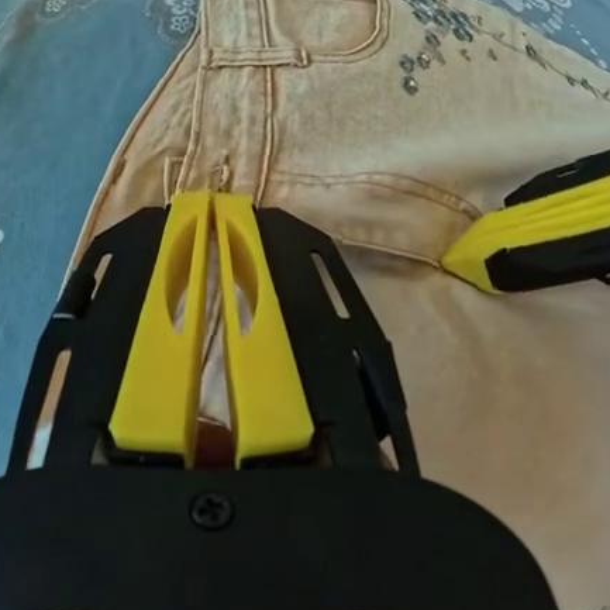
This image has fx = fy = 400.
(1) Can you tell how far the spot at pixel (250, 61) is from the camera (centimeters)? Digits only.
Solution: 20.2
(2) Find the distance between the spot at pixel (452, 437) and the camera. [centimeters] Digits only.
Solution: 19.9
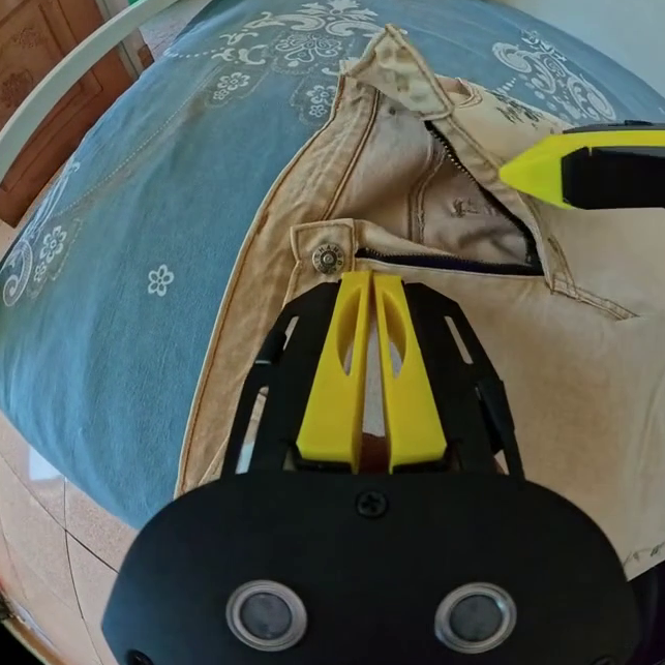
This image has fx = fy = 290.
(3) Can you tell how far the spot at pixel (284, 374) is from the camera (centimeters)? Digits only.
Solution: 8.4
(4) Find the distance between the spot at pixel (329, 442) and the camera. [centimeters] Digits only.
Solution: 6.9
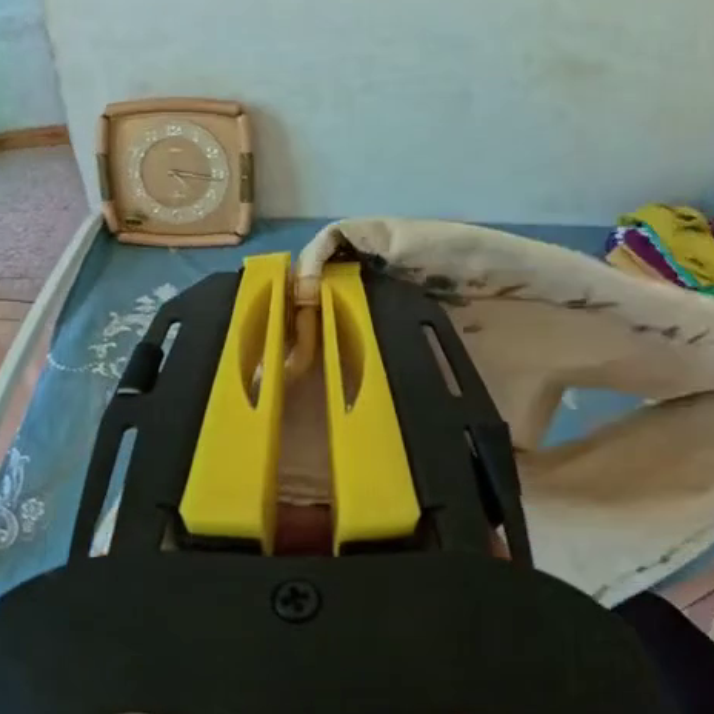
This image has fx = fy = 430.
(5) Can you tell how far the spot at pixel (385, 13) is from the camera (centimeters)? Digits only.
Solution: 74.3
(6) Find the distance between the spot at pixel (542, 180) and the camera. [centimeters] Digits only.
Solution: 113.4
